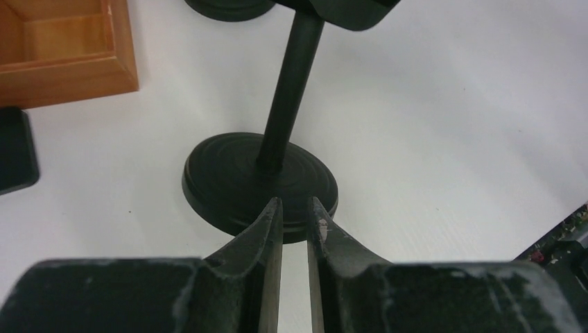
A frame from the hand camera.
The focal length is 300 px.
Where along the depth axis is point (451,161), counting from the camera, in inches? 11.6 in
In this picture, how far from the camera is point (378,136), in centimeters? 29.1 cm
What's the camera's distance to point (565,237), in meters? 0.290 m
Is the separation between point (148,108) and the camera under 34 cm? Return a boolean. true
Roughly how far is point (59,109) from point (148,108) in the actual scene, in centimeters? 7.3 cm
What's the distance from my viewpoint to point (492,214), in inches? 11.2 in
